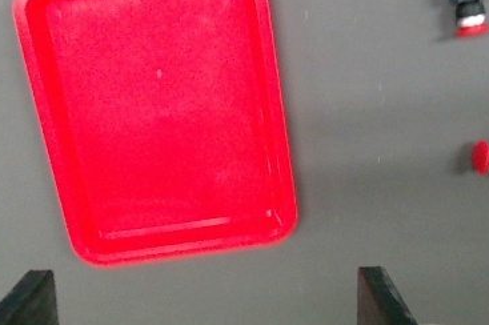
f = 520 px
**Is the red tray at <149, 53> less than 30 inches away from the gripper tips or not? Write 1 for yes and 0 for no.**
1

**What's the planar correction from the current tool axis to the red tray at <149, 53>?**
3.6 inches to the left, 3.3 inches up

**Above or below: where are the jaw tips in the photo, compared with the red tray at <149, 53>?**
below

